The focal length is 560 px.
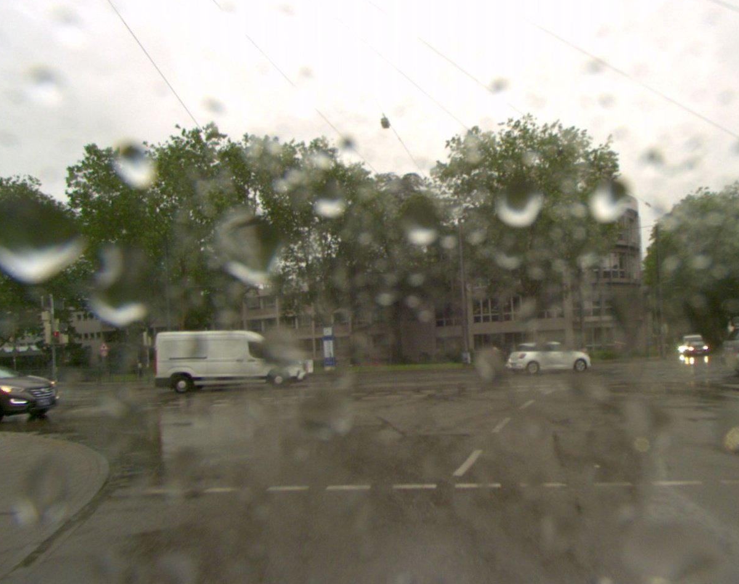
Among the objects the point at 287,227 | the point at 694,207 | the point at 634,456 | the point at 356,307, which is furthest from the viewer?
the point at 694,207

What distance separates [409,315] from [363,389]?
3849cm

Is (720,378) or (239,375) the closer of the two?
(720,378)

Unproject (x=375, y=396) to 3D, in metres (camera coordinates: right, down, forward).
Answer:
(0.32, 3.42, 18.12)

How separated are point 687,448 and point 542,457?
2182 mm

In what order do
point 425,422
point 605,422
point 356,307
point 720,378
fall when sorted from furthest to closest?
point 356,307
point 720,378
point 425,422
point 605,422

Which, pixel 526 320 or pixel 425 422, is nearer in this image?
pixel 425 422

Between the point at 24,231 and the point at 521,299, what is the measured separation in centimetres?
5641

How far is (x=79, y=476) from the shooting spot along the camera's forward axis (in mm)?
8371

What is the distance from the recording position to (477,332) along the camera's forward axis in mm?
62024

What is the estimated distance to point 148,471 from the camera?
8655 millimetres

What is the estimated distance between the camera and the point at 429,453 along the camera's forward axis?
8.41m

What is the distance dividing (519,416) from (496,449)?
11.5ft

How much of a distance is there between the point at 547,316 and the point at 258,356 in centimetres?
4263

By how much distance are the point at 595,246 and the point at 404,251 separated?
58.2 feet

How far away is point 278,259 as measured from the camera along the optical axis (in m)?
47.7

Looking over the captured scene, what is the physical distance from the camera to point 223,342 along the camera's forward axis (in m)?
23.2

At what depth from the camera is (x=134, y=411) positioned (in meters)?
17.9

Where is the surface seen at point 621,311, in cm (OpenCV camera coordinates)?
(2737, 206, 5749)

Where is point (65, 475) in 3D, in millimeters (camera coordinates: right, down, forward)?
(-4283, 2671, 8429)

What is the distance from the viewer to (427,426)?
10.9 meters

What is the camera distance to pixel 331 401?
17.4 m

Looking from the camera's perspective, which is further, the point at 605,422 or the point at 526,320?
the point at 526,320
